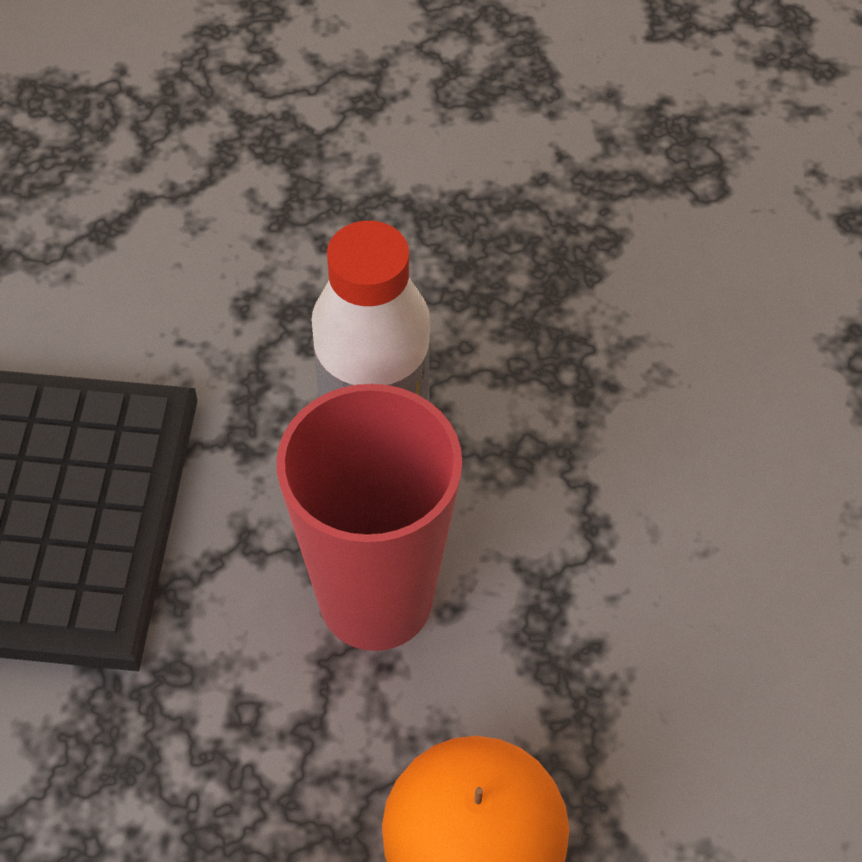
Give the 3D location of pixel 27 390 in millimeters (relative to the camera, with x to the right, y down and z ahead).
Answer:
(-174, -18, 709)

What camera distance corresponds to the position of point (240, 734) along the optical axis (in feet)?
2.108

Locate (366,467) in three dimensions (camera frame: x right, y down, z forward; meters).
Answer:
(-0.025, 0.014, 0.636)

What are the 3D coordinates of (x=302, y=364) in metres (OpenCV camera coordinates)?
(-0.057, -0.030, 0.737)

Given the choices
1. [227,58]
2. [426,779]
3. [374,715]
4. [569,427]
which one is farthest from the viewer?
[227,58]

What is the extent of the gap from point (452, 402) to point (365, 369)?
0.108m

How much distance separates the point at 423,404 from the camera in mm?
596

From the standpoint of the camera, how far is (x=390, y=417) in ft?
2.001

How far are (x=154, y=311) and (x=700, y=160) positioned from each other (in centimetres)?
27.4

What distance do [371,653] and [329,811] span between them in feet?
0.220

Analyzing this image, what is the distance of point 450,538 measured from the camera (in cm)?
69.0

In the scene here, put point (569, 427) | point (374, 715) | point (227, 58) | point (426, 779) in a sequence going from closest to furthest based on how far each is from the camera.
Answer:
point (426, 779), point (374, 715), point (569, 427), point (227, 58)

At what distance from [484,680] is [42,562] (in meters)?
0.185

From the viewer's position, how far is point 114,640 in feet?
2.127

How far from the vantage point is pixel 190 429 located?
0.715m

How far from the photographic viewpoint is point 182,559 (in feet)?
2.244

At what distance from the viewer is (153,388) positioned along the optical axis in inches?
28.07

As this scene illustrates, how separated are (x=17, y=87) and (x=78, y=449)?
0.233m

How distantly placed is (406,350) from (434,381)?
0.109 metres

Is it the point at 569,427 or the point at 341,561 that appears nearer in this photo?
the point at 341,561

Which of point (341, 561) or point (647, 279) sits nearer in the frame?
point (341, 561)

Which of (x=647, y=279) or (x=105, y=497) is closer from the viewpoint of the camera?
(x=105, y=497)

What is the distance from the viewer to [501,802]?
56.5cm
